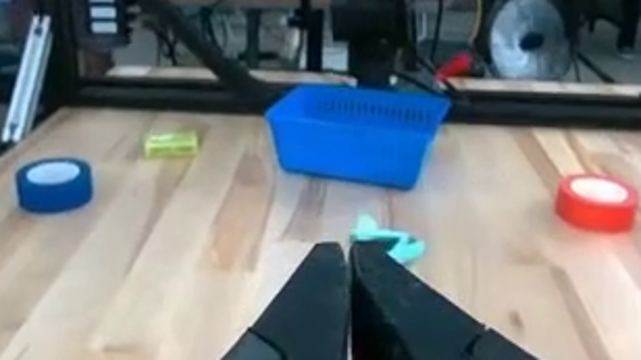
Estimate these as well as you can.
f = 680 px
the roll near (57,188) breadth ... 5.8 cm
camera range to the roll near (57,188) ... 54.4 cm
